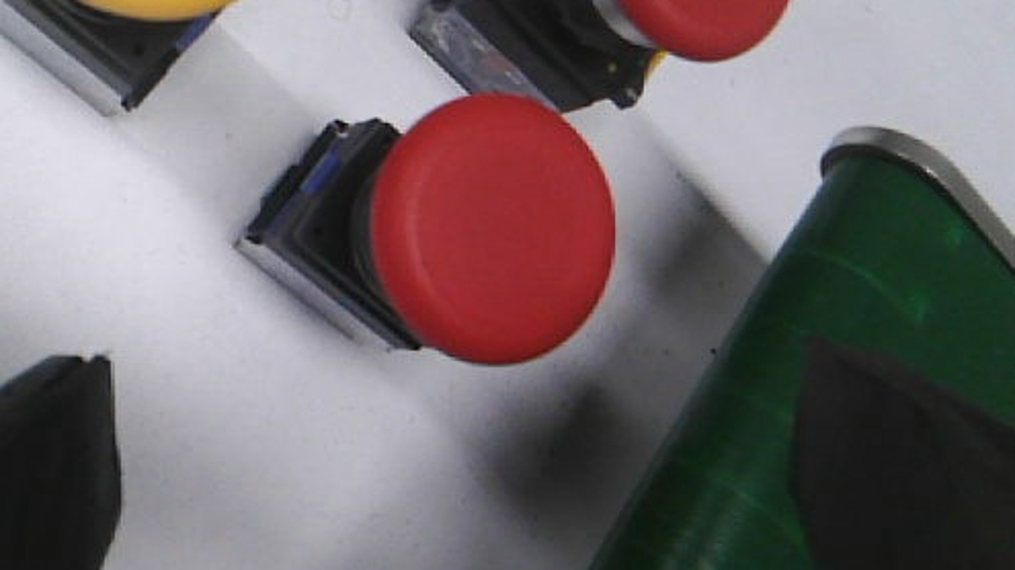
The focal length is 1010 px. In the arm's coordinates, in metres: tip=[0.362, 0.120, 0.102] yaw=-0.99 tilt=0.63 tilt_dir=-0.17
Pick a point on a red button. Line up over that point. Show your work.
Red button: at (493, 210)
Where the gripper would land: (229, 387)
Offset right in the picture ≈ 0.014 m
Offset up in the picture ≈ 0.033 m
Picture right, in the arm's axes = (cos(yaw), sin(yaw)) = (cos(-0.99), sin(-0.99)) = (0.549, -0.836)
Picture up, in the arm's axes = (-sin(yaw), cos(yaw)) = (0.836, 0.549)
Move = offset right × picture right + offset up × picture up = 0.014 × (0.549, -0.836) + 0.033 × (0.836, 0.549) = (0.035, 0.006) m
Target = tip + move = (0.362, 0.120) + (0.035, 0.006) = (0.397, 0.126) m
Distance to move = √(0.035² + 0.006²) = 0.036 m
Already lined up (within 0.02 m)? 0.036 ≥ 0.02, so no
